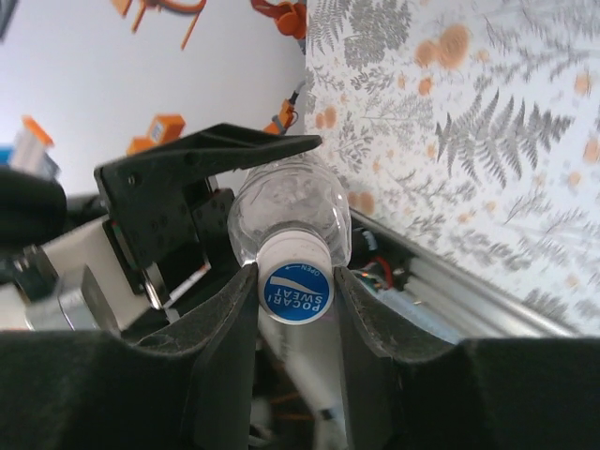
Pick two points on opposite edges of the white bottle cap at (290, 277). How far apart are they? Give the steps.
Actual size ≈ 2.7 cm
Edge pixels: (259, 279), (332, 275)
Apparent size = √((332 − 259)² + (279 − 275)²) = 73 px
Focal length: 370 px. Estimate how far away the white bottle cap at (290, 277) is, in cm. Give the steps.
Distance = focal length × actual size / apparent size = 370 × 2.7 / 73 = 13.7 cm
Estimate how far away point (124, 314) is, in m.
0.205
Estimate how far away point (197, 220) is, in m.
0.239
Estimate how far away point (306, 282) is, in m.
0.118
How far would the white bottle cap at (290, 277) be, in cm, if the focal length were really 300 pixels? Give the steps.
Distance = focal length × actual size / apparent size = 300 × 2.7 / 73 = 11.1 cm
